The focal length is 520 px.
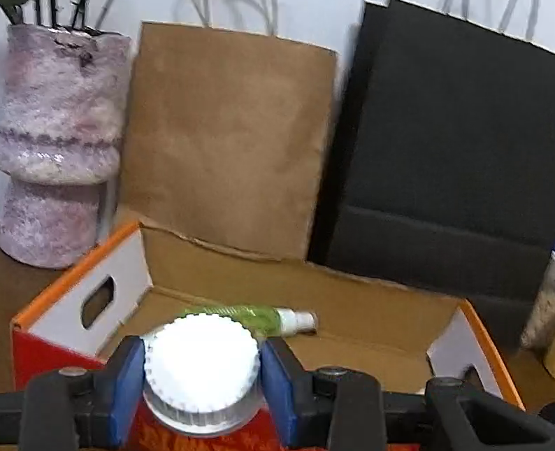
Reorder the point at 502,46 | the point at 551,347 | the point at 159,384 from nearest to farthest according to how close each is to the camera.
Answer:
the point at 159,384 → the point at 502,46 → the point at 551,347

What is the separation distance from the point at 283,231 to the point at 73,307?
246 millimetres

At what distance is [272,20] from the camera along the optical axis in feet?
1.762

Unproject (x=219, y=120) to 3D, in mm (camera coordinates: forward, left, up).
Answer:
(509, 56, 104)

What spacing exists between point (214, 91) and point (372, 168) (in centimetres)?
17.1

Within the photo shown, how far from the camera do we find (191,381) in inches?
5.04

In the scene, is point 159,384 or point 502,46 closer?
point 159,384

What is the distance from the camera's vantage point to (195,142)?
0.514 m

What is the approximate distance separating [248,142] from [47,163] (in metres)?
0.196

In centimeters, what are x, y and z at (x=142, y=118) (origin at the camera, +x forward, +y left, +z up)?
(51.7, 13.7, 11.1)

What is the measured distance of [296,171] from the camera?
1.720 feet

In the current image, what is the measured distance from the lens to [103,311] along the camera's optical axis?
401 millimetres

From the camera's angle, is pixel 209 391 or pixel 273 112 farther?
pixel 273 112

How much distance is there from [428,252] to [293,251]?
140mm

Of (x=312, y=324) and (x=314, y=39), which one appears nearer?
(x=312, y=324)

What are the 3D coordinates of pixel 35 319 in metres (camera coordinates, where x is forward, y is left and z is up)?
(0.294, 0.148, -0.059)

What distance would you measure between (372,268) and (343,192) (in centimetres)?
8.3

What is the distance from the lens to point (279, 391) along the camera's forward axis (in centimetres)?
11.5

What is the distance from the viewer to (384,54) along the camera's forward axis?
0.455 meters

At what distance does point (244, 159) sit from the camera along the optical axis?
0.515m

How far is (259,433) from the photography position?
0.272m

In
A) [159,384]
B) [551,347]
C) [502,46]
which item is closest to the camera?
[159,384]

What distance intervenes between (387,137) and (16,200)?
0.369m
